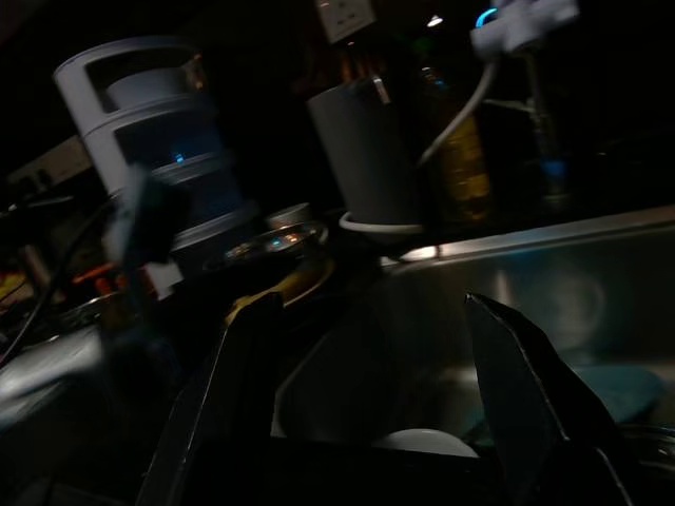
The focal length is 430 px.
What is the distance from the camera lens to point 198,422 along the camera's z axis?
0.066m

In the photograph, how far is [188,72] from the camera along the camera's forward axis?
77.8 cm

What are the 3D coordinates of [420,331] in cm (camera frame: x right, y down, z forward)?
(12.0, 12.8, 60.7)

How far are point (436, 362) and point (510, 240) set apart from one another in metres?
0.204

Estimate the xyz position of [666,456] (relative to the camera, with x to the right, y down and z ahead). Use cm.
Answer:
(29.4, 19.2, 37.5)

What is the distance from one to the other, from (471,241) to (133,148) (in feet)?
1.840

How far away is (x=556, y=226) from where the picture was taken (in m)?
0.526

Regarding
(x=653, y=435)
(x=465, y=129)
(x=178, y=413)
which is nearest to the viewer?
(x=178, y=413)

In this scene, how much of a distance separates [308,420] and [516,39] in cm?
41.0

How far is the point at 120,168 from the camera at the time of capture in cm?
69.1

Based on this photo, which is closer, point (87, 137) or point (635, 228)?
point (635, 228)

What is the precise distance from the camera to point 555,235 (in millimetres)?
523

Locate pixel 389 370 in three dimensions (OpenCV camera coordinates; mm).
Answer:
(73, 177, 581)

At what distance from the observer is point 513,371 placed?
81 mm

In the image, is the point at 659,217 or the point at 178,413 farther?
the point at 659,217

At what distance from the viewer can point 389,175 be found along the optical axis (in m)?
0.612

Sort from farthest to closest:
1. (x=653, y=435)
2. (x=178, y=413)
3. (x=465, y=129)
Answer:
1. (x=465, y=129)
2. (x=653, y=435)
3. (x=178, y=413)

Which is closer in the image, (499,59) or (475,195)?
(499,59)

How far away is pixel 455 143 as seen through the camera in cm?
59.3

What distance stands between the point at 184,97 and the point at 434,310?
56.1cm

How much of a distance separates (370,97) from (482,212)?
22.8cm

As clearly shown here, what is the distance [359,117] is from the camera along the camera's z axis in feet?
1.925

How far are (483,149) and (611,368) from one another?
0.323 meters
